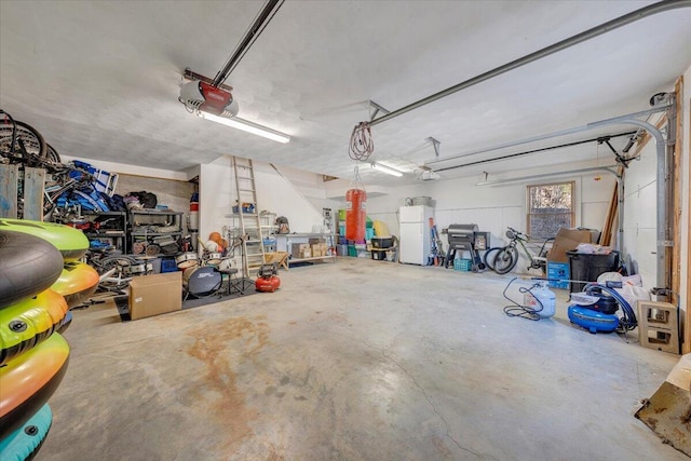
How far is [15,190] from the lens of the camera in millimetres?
1855

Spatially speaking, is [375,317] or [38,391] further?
[375,317]

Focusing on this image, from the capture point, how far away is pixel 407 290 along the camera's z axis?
439 centimetres

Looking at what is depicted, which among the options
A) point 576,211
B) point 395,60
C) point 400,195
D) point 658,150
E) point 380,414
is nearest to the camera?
point 380,414

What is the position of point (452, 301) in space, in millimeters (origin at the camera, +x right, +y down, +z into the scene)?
(1685, 1117, 3758)

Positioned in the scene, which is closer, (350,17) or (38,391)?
(38,391)

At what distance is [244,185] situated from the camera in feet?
21.3

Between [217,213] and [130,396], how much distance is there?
4.93 m

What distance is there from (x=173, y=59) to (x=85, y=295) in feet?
6.94

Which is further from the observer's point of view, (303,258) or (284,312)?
(303,258)

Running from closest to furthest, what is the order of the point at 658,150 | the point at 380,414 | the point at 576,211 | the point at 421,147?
the point at 380,414 < the point at 658,150 < the point at 421,147 < the point at 576,211

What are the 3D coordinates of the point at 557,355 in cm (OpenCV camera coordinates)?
(193, 114, 219)

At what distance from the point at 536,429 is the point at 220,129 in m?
4.67

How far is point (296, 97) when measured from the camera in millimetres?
2727

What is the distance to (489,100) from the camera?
2.79 m

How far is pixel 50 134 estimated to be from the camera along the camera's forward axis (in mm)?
3754

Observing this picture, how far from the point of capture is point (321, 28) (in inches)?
70.4

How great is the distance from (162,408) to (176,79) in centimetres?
285

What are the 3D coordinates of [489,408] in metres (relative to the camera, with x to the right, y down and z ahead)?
(0.94, 1.16, 1.56)

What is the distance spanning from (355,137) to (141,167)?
526 centimetres

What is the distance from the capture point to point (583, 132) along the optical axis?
12.1 feet

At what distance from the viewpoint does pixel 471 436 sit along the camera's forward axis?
135cm

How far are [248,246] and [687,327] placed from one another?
7046 mm
